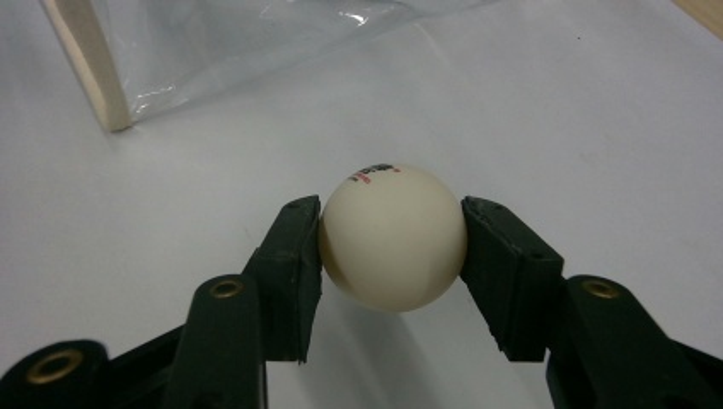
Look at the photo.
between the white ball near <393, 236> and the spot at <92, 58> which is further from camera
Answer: The more distant is the spot at <92, 58>.
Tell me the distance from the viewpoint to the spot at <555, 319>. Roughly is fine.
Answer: That's 0.07 m.
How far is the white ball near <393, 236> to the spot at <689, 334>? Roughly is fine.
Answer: It's about 0.15 m.
